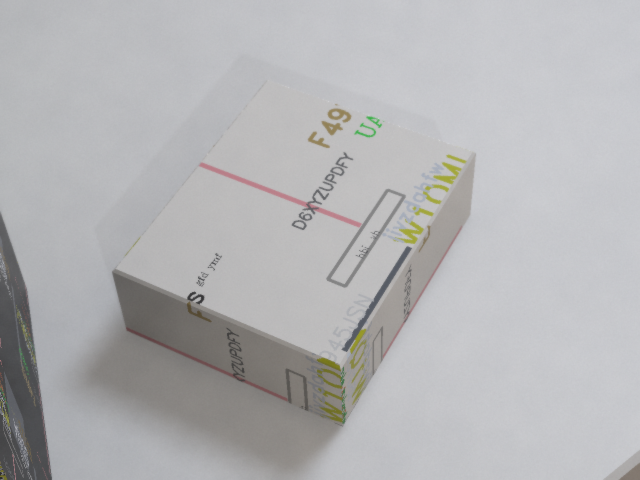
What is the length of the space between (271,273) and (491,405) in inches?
2.69

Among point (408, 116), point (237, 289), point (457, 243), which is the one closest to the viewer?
point (237, 289)

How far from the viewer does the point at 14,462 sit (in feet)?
0.85

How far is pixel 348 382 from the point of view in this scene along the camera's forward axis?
0.32 metres

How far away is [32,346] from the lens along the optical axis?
0.34 meters

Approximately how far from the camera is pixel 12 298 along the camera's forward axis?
0.32 metres

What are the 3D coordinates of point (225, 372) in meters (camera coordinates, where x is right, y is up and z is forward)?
(-0.026, -0.036, 0.340)

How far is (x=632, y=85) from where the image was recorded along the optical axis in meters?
0.41

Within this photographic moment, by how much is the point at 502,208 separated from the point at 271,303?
0.09 meters

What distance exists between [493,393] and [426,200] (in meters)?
0.06

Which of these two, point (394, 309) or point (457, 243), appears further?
point (457, 243)

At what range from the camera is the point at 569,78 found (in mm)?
413

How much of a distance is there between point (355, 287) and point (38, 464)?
90 mm

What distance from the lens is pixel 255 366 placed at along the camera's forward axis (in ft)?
1.08

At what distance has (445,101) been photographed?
1.338ft

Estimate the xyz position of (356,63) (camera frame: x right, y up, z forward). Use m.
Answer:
(0.012, 0.059, 0.421)

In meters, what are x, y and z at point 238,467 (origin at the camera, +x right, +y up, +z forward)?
(-0.021, -0.059, 0.323)

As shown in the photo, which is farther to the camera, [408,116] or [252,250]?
[408,116]

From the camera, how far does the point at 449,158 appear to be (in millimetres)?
352

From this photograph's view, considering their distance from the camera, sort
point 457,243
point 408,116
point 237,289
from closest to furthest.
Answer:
point 237,289
point 457,243
point 408,116

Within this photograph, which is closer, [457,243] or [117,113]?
[457,243]

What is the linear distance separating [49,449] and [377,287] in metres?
0.10

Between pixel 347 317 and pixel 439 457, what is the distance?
44 mm
